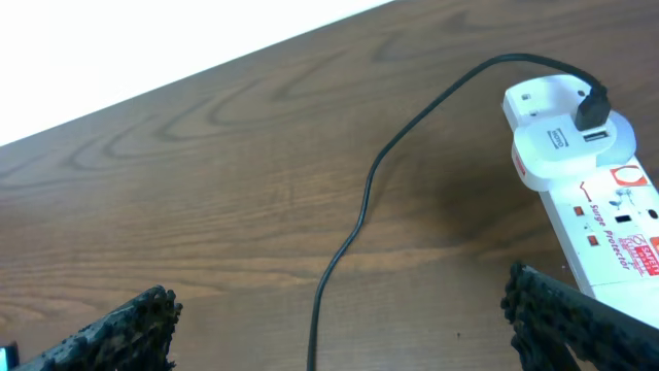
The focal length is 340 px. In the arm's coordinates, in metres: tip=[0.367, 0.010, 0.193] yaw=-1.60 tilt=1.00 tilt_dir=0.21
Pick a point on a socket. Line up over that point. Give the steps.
Socket: pixel (602, 221)
Going straight down, the gripper lands at: (415, 352)
Gap right in the image ≈ 0.141 m
Gap up in the image ≈ 0.077 m
Image right, in the arm's axes = (cos(yaw), sin(yaw)) = (cos(-1.60), sin(-1.60)) = (-0.029, -1.000)
Image up, in the arm's axes = (-sin(yaw), cos(yaw)) = (1.000, -0.029)
Move = gap right × image right + gap up × image up = 0.141 × (-0.029, -1.000) + 0.077 × (1.000, -0.029) = (0.073, -0.143) m
Target = tip + move = (0.367, 0.010) + (0.073, -0.143) = (0.440, -0.133) m
Length of the move = √(0.073² + (-0.143)²) = 0.161 m
Lined up before the move (within 0.02 m)? 0.161 ≥ 0.02, so no
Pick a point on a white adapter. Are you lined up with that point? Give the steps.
White adapter: pixel (556, 119)
Going straight down, the gripper lands at: (415, 352)
Gap right in the image ≈ 0.125 m
Gap up in the image ≈ 0.144 m
Image right, in the arm's axes = (cos(yaw), sin(yaw)) = (cos(-1.60), sin(-1.60)) = (-0.029, -1.000)
Image up, in the arm's axes = (-sin(yaw), cos(yaw)) = (1.000, -0.029)
Move = gap right × image right + gap up × image up = 0.125 × (-0.029, -1.000) + 0.144 × (1.000, -0.029) = (0.140, -0.129) m
Target = tip + move = (0.367, 0.010) + (0.140, -0.129) = (0.507, -0.119) m
Length of the move = √(0.140² + (-0.129)²) = 0.190 m
Lined up (within 0.02 m)? 0.190 ≥ 0.02, so no
